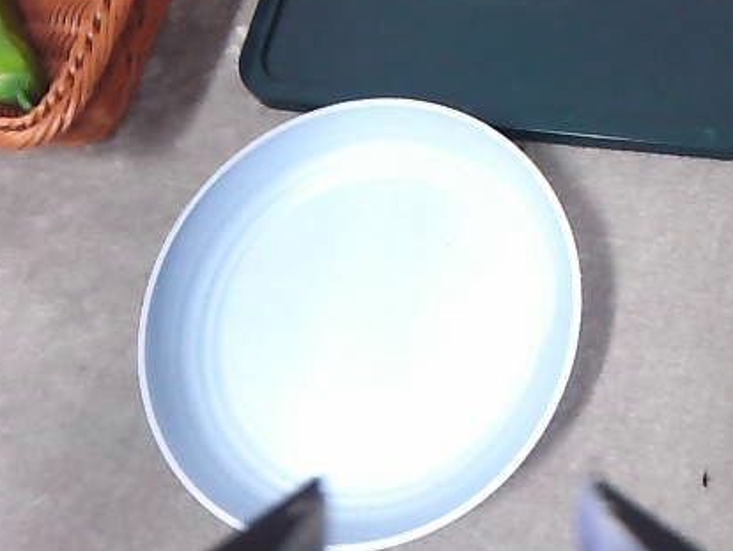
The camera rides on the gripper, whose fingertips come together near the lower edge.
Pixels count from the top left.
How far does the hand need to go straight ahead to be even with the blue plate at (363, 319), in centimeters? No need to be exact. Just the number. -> 24
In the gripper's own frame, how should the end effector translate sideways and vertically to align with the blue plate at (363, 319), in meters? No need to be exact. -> left 0.04, down 0.05
